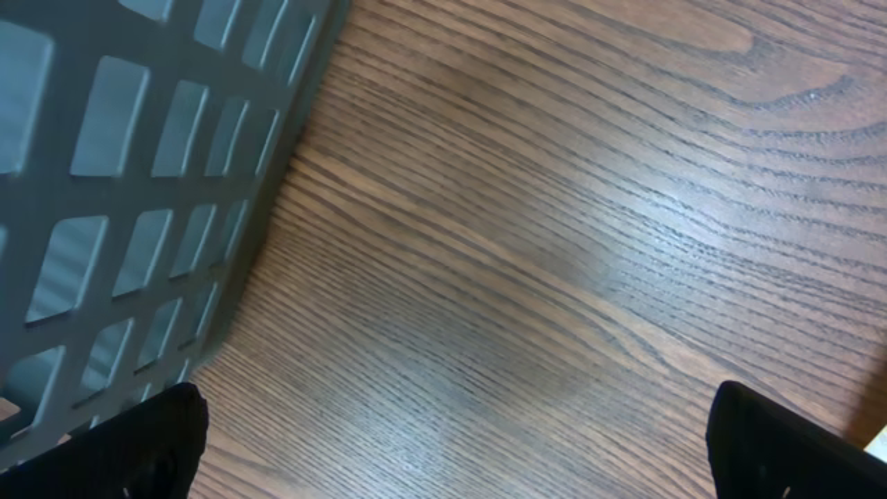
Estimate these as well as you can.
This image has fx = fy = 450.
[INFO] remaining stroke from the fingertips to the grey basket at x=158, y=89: 0.042 meters
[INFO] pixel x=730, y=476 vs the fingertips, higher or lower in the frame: lower
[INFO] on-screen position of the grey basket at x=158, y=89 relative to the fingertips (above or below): above
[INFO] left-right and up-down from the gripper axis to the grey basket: left 0.068 meters, then up 0.060 meters
